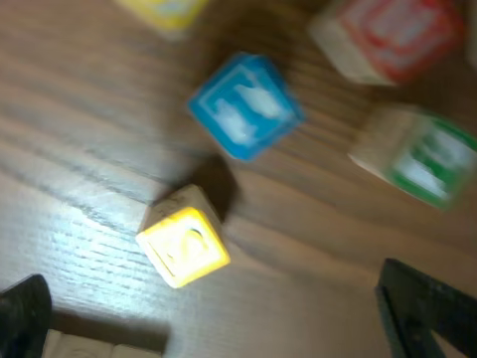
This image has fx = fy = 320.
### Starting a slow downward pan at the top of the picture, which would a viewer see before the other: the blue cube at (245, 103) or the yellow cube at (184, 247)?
the blue cube

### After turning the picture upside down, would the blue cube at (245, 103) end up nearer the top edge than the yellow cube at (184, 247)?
no

